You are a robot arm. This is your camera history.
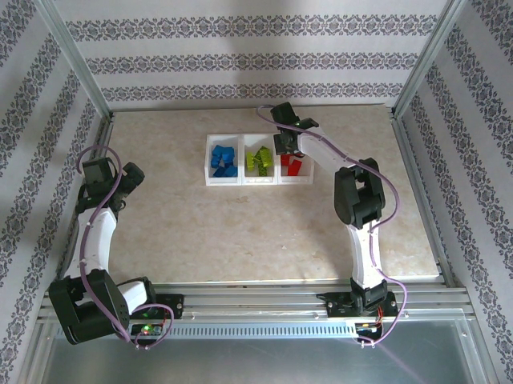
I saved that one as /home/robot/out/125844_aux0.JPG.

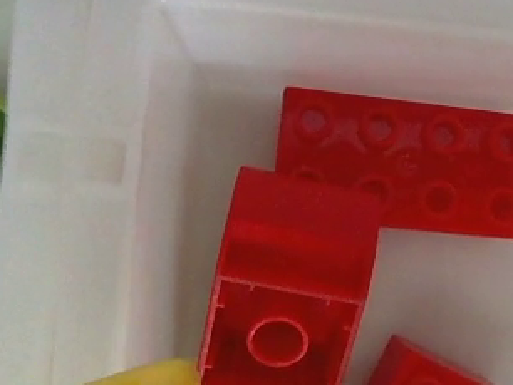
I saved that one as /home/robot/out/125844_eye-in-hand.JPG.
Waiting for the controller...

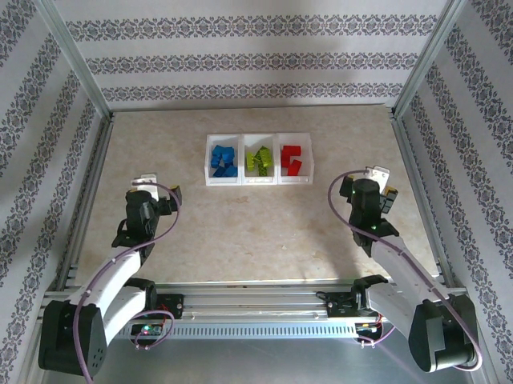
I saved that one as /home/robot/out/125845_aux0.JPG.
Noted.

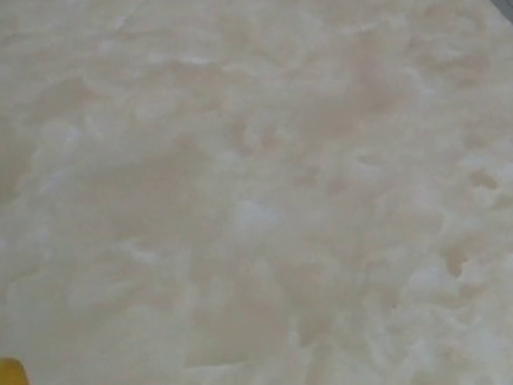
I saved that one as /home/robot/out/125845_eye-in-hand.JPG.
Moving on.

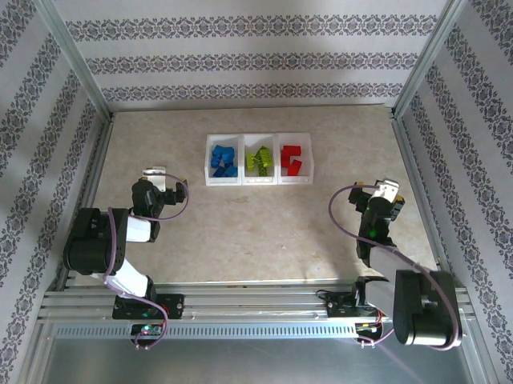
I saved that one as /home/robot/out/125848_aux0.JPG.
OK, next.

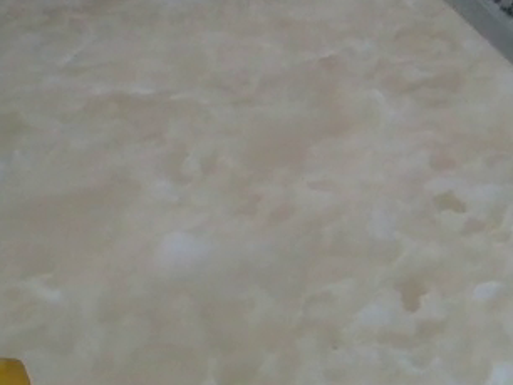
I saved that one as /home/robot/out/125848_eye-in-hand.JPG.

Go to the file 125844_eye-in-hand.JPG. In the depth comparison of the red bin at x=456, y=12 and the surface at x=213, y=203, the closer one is the red bin at x=456, y=12.
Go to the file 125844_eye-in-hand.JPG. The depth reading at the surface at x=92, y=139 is 10.3 centimeters.
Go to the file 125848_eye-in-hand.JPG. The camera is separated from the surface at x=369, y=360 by 22.1 centimeters.
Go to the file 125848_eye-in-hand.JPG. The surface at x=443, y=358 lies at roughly 21.7 centimeters from the camera.
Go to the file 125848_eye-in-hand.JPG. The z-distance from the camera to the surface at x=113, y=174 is 29.9 centimeters.
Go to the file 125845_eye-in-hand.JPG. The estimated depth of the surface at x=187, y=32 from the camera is 37.6 centimeters.
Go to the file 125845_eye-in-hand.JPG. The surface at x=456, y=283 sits 27.1 centimeters from the camera.
